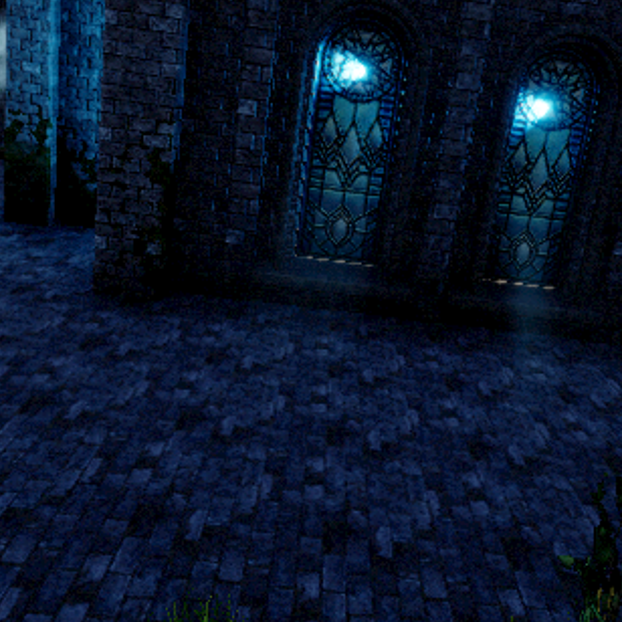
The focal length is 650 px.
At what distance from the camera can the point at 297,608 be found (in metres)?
4.72

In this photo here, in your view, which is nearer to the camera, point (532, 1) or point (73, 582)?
point (73, 582)

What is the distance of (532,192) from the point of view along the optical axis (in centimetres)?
986

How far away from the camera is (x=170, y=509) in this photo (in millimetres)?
5551

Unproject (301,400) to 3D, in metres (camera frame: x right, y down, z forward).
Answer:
(-0.06, 0.97, 7.45)

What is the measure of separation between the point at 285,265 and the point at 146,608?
19.8 ft

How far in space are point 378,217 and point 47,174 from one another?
21.5ft

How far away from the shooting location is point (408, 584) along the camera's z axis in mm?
5005

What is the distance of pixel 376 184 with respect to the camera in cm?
992

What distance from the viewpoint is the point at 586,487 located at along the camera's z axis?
20.9ft

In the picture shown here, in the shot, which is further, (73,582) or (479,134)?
(479,134)

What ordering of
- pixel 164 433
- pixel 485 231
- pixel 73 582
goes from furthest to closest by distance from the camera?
1. pixel 485 231
2. pixel 164 433
3. pixel 73 582

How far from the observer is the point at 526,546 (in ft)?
18.1

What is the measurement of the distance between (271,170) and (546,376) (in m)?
4.91

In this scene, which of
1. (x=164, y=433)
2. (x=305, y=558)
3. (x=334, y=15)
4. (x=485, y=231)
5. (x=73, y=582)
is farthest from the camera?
(x=485, y=231)

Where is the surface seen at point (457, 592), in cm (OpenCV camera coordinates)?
(111, 206, 497)

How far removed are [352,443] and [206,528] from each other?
186 centimetres

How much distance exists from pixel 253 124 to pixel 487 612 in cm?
692

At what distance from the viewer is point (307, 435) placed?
6.79 metres

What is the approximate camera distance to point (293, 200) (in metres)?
9.62

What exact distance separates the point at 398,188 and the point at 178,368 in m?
4.12

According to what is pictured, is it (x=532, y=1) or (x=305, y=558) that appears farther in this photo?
(x=532, y=1)

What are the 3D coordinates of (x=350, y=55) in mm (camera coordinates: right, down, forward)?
(610, -3830, 9260)
